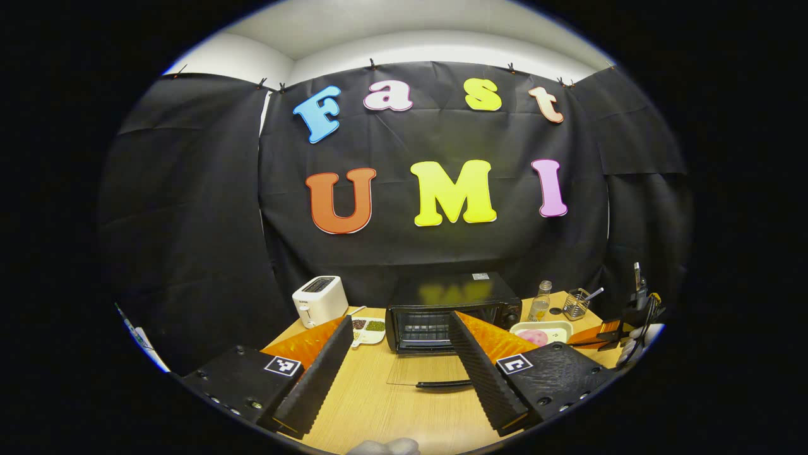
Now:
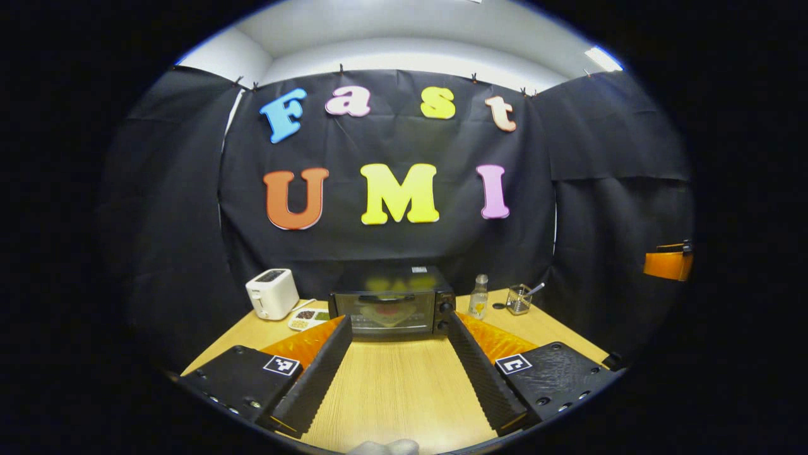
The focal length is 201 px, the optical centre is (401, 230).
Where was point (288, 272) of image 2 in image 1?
[337, 279]
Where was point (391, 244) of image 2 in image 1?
[447, 247]
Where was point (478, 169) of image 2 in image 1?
[533, 164]
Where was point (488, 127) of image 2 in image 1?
[537, 119]
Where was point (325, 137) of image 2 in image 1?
[368, 135]
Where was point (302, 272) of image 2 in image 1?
[352, 278]
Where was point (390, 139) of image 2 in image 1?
[438, 134]
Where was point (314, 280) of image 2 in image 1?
[365, 286]
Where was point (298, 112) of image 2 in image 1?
[335, 110]
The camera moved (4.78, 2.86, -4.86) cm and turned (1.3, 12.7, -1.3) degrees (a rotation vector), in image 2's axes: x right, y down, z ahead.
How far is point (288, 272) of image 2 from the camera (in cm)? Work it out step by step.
In image 1: (337, 279)
Lens distortion: too large to triangulate
Depth ≈ 65.9 cm
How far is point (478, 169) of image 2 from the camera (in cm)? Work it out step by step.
In image 1: (533, 164)
Lens distortion: too large to triangulate
Depth ≈ 84.8 cm
